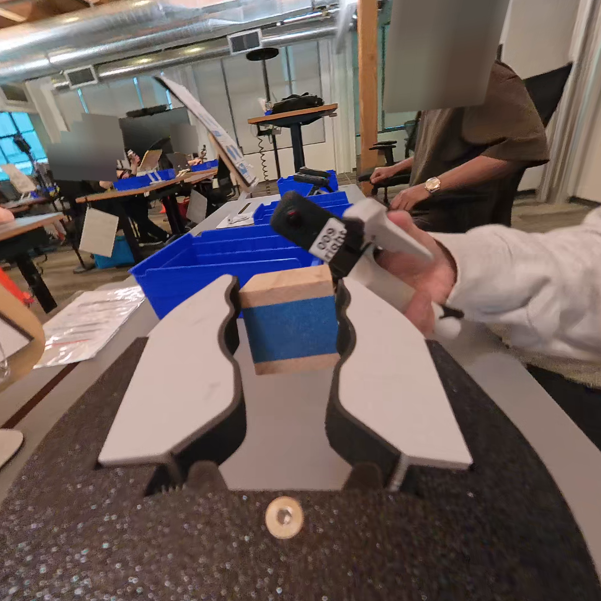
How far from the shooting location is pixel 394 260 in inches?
10.54

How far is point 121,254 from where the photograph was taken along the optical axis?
3.318 metres

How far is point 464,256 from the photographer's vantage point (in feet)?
1.006

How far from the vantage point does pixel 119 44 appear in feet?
15.770

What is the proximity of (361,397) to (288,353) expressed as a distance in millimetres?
62

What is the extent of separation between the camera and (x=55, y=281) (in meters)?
3.251

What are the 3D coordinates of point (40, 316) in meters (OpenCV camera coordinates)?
(-2.153, 0.132, 2.453)

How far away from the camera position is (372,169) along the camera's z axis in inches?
109.36

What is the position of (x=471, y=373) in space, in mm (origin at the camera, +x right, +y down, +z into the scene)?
(184, 79, 339)

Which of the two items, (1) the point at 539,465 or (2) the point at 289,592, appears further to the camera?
(1) the point at 539,465

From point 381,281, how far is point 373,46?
405.4 cm

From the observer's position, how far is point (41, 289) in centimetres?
202.3

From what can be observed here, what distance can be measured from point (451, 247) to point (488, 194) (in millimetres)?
1035

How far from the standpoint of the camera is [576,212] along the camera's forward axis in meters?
2.994

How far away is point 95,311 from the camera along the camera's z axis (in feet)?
2.006

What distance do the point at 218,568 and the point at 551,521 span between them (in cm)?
5.5

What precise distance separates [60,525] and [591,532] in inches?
11.54

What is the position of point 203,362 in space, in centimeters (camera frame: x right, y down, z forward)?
(-2.6, 1.7, 8.2)

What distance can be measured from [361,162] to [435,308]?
13.082ft
